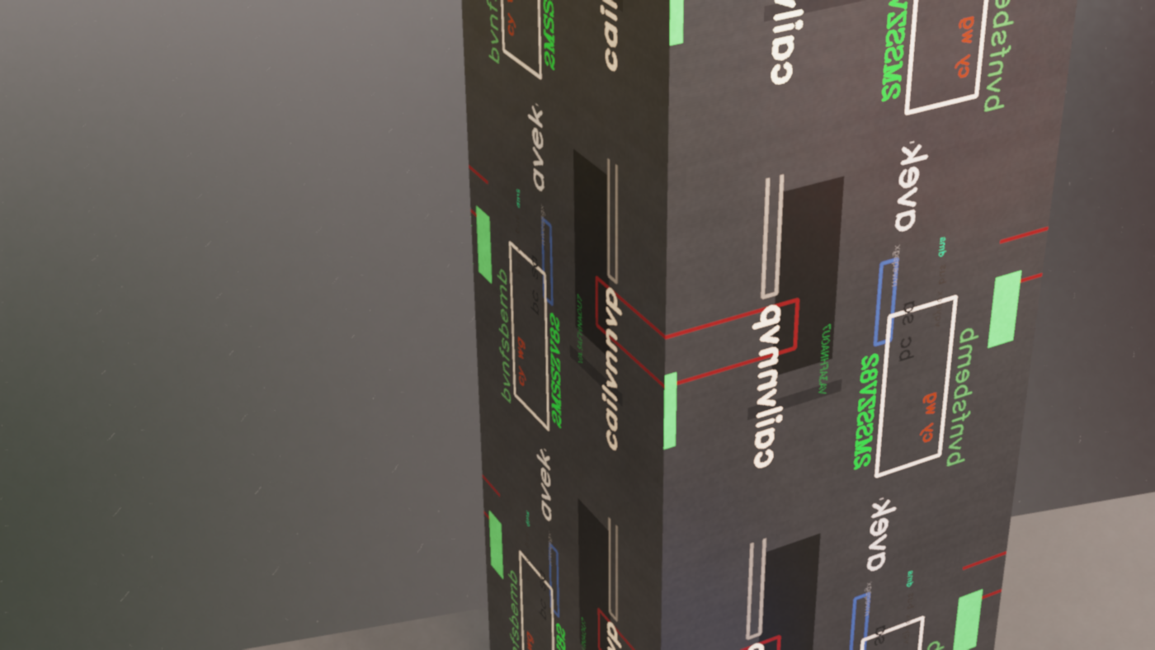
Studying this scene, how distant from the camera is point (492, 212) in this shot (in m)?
0.329

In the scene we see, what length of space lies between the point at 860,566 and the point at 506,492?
71 millimetres

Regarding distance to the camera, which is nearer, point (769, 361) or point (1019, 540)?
point (769, 361)

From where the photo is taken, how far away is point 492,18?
30.9cm

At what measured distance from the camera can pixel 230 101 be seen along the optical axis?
9.820ft

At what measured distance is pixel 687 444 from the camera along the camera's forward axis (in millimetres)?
293

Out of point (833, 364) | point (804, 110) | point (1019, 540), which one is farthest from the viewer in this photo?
point (1019, 540)

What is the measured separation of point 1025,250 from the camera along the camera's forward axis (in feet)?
1.019

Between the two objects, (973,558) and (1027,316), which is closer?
(1027,316)

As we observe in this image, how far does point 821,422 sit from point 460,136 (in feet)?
8.485

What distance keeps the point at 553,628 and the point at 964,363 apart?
0.094 metres

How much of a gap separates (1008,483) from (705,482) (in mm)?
68

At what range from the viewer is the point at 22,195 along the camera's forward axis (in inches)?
106.46

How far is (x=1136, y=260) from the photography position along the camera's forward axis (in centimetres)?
249.5

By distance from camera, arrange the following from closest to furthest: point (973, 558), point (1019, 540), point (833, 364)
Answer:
point (833, 364), point (973, 558), point (1019, 540)

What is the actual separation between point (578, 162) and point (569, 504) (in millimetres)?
68

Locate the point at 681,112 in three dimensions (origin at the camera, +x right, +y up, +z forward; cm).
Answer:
(1.5, 3.0, 26.4)

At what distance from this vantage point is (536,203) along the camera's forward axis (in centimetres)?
31.2

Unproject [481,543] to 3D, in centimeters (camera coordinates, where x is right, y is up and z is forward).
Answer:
(-10.1, -22.9, 196.8)

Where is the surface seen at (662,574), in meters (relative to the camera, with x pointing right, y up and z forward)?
(0.014, -0.040, 0.304)

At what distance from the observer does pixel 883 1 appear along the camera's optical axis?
0.895 ft

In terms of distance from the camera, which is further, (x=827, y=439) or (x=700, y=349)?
(x=827, y=439)

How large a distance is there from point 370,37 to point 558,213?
9.779 feet
